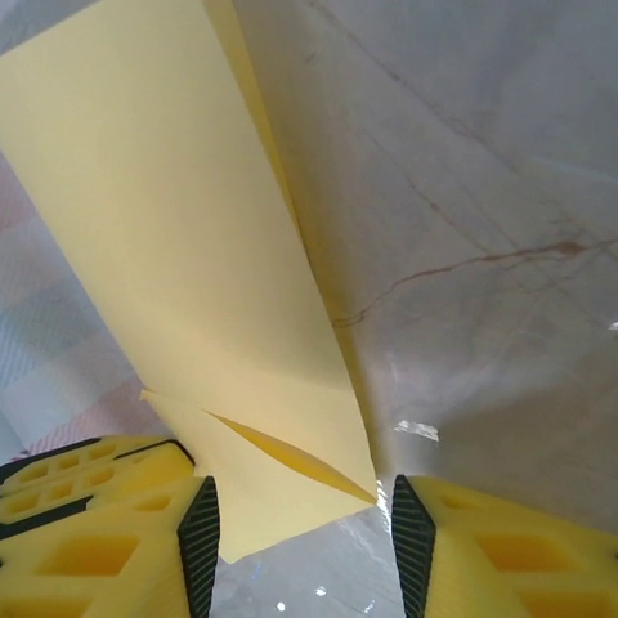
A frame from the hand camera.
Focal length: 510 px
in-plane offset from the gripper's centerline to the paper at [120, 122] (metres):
0.036 left, 0.062 up
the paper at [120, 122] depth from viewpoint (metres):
0.099
